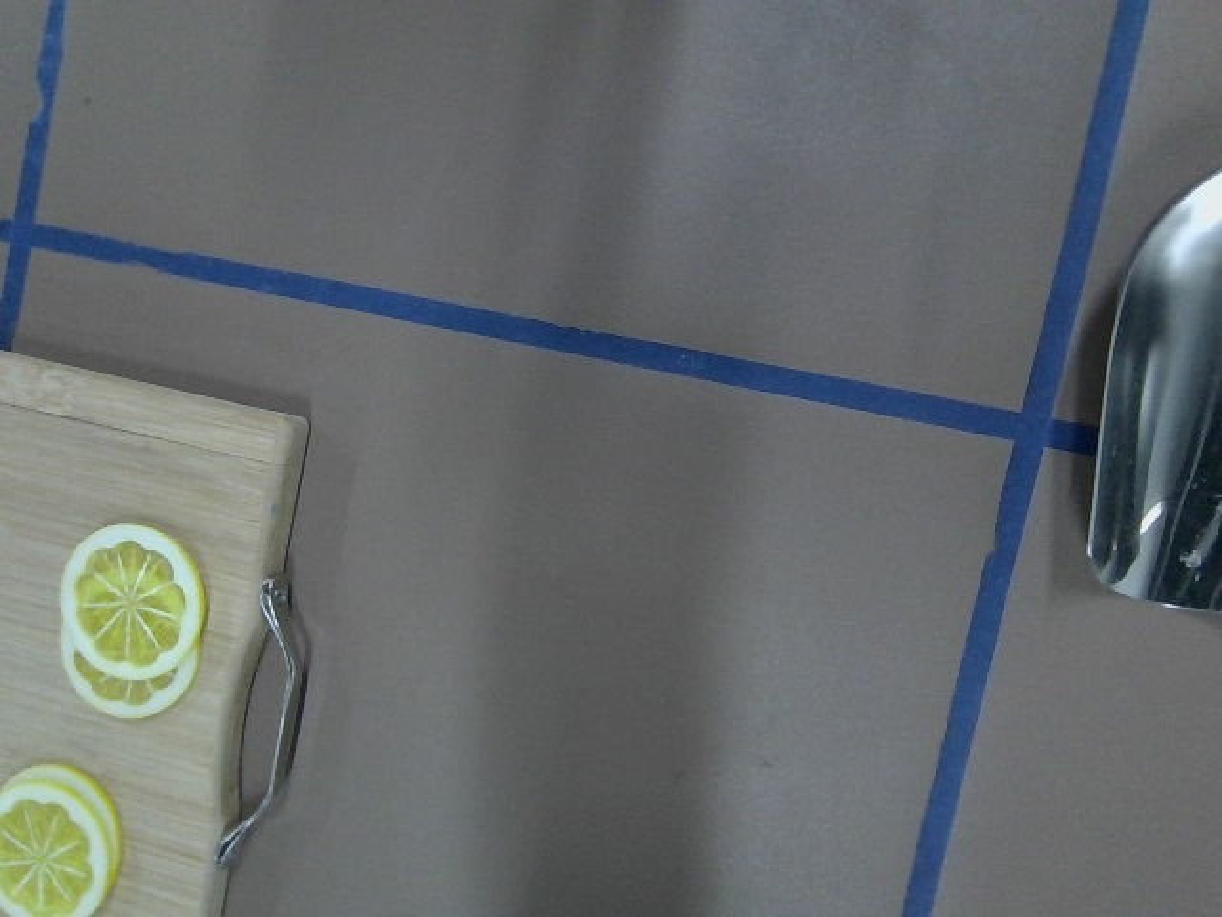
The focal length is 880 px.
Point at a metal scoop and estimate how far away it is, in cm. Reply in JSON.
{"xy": [1163, 480], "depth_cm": 28.2}
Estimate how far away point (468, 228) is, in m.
0.331
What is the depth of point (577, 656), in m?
0.333
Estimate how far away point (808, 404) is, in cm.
31.5
